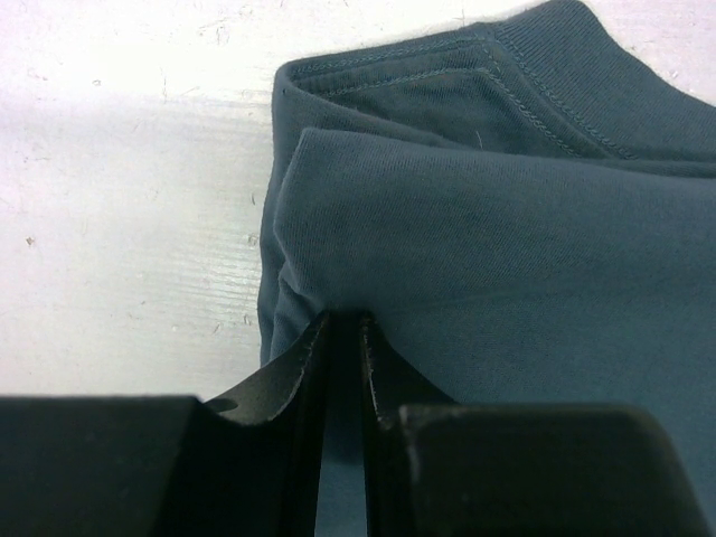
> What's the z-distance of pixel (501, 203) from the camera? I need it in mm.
Maybe 125 millimetres.
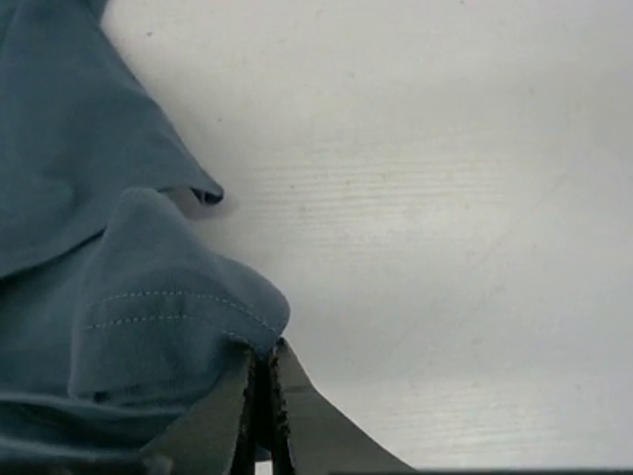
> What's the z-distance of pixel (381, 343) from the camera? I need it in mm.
Maybe 404 millimetres.
